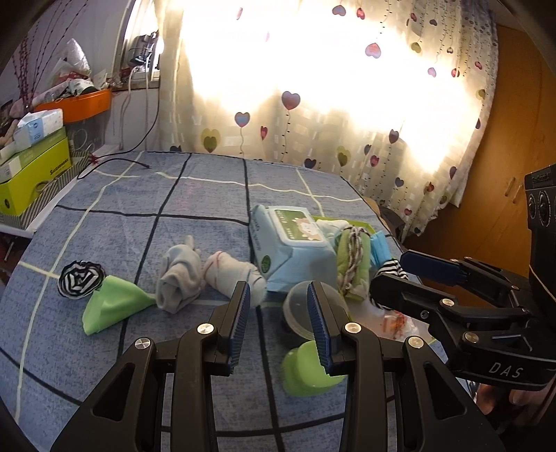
I'd like the distance from the camera to the point at column 218, row 205. (Unit: inches) Answer in JSON.
=> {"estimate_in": 15.7}
Depth-wise, how much farther is the point at column 93, row 254 than the point at column 392, row 306, in inches? Answer in JSON.
=> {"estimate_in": 5.1}
Give the 3D distance separating the point at column 93, row 254 and the point at column 218, row 205. (Unit: inches) Answer in JSON.
=> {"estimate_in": 9.8}
Is the point at column 342, row 174 or is the point at column 118, row 293 the farther one from the camera? Answer in JSON.
=> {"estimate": "point at column 342, row 174"}
How do the point at column 427, row 236 and the point at column 309, row 268 compare, which is closer to the camera? Answer in JSON.
=> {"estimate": "point at column 309, row 268"}
